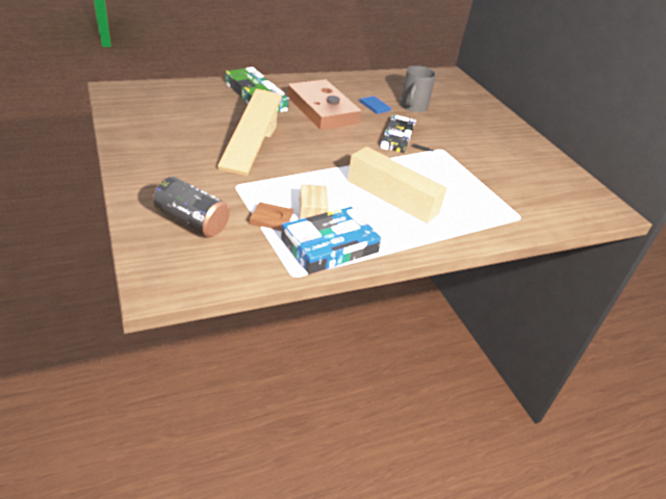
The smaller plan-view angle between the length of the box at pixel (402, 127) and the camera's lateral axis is 75 degrees.
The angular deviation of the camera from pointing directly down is 50 degrees.
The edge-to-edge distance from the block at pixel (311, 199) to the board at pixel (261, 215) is 0.012 m.
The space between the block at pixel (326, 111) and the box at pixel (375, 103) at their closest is 0.061 m.
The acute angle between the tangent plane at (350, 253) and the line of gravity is 1 degree.
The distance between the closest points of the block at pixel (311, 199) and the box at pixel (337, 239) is 0.009 m.
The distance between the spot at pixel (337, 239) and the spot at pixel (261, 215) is 0.155 m.
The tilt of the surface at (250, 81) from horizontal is 0 degrees.
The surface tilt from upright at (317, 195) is 90 degrees.
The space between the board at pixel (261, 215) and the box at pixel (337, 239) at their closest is 0.014 m.
